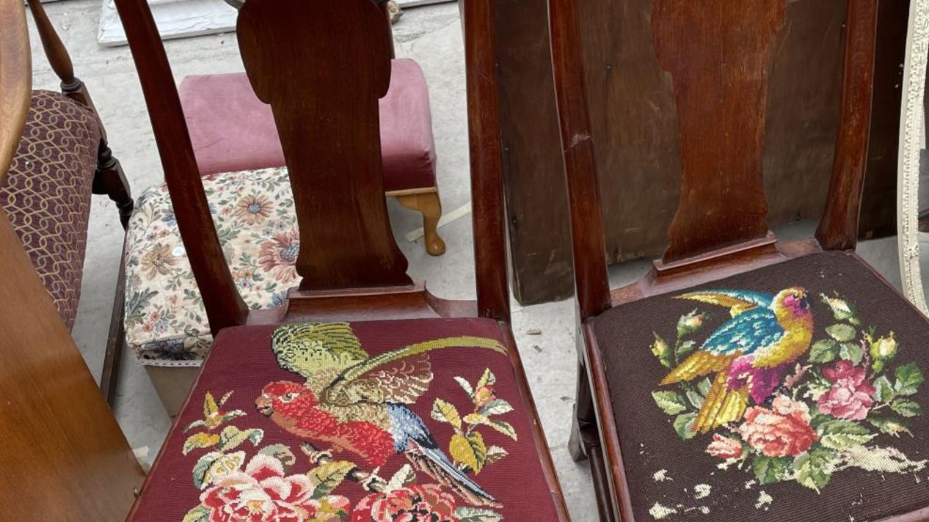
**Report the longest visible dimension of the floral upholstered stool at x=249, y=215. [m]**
0.526 m

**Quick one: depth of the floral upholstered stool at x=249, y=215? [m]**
1.743 m

